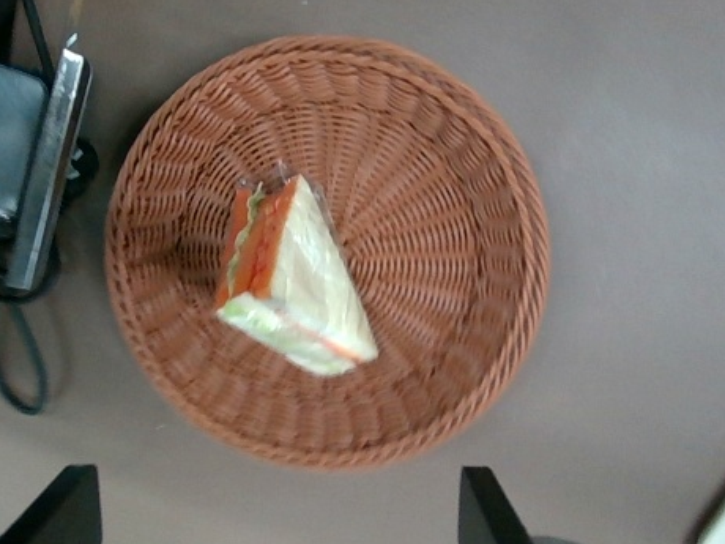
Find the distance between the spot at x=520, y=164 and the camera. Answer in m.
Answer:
about 0.38 m
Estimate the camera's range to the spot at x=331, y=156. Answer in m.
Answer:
about 0.42 m
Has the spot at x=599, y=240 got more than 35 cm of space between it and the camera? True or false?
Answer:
true
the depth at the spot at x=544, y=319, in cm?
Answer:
about 46 cm
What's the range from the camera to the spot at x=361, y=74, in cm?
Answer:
about 38 cm
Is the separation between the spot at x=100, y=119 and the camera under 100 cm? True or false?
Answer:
true
